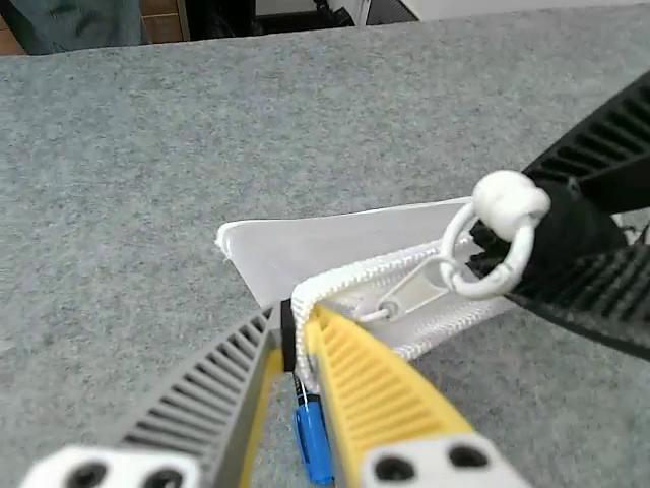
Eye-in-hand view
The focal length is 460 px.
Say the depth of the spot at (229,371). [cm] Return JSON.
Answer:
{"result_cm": 9.9}
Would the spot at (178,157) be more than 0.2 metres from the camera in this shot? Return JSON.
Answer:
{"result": true}
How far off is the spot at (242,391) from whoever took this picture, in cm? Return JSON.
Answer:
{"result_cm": 9.1}
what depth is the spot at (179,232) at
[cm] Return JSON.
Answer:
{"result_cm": 32.3}
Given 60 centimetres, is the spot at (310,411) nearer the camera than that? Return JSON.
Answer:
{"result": true}
